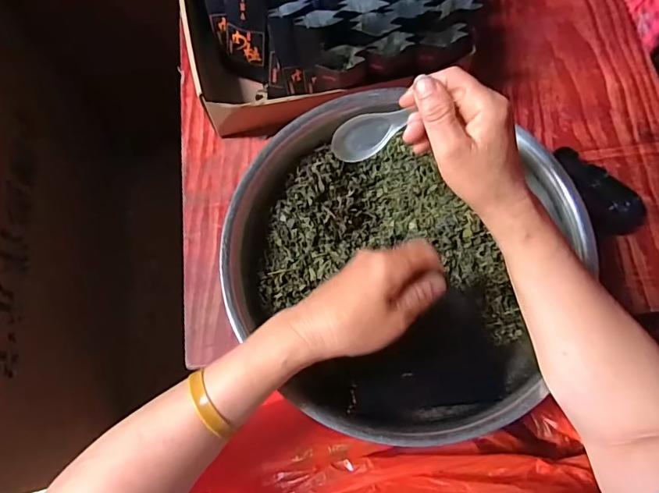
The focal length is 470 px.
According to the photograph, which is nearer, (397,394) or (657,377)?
(657,377)

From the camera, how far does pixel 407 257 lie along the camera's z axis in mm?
348

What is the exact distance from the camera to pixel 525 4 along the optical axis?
24.78 inches

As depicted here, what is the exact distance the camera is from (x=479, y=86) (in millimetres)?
332

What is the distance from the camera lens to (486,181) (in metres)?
0.34

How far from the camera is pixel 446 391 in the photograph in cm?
44.7

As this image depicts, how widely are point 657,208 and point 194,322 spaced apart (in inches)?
21.41

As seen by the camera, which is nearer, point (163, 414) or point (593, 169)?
point (163, 414)

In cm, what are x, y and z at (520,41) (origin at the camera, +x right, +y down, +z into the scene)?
(25.2, -27.1, 61.7)

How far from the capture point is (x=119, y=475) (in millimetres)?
308

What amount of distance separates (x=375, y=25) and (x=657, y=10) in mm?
357

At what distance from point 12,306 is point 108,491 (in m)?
0.48

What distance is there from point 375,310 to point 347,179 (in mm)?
211

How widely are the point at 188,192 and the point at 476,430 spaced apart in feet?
1.34

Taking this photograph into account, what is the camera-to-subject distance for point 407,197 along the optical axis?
1.644 ft

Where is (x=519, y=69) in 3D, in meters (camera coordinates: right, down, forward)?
(0.246, -0.229, 0.604)

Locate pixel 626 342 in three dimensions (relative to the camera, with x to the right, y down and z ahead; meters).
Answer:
(0.216, 0.070, 0.340)

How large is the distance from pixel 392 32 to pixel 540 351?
33.9cm

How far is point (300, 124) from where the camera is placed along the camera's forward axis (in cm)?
47.1

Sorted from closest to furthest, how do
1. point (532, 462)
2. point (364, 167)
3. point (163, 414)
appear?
point (163, 414)
point (532, 462)
point (364, 167)

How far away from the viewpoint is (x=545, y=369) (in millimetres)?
376

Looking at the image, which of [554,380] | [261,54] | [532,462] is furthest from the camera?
[261,54]

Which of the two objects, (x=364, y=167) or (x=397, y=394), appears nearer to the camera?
(x=397, y=394)
